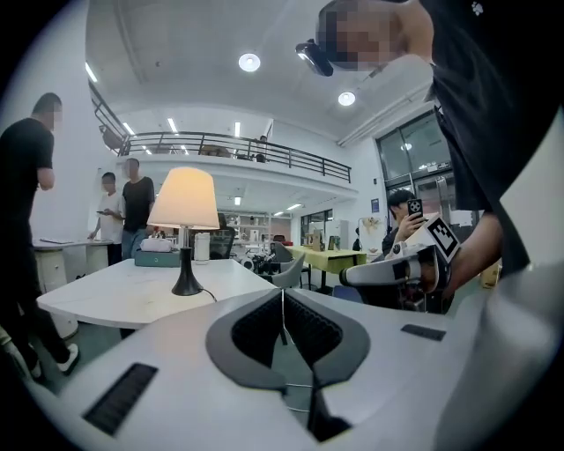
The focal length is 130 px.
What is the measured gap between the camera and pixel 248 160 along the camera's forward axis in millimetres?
3164

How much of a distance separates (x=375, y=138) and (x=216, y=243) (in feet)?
18.806

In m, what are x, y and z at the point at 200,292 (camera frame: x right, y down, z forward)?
(-0.244, 0.199, 0.338)

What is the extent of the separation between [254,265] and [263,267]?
216mm

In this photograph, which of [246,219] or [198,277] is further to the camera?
[246,219]

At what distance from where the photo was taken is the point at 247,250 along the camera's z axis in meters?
3.482

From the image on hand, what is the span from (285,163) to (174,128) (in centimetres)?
452.6

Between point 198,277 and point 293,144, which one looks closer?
point 198,277

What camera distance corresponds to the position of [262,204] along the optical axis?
507.7cm

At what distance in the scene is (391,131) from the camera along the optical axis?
3.170 metres

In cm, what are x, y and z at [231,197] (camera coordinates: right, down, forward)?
(-183.2, -99.8, 455.8)

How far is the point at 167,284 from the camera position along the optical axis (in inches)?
13.44

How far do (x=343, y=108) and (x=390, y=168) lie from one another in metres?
2.611

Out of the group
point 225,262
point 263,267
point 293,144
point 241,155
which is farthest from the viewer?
point 293,144

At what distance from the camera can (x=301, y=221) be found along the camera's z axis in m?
6.225

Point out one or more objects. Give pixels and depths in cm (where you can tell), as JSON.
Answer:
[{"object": "white table", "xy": [115, 296]}, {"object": "lamp", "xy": [182, 200], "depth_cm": 28.3}]

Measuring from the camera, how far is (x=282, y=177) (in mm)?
3518

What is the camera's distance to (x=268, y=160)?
3.609 metres
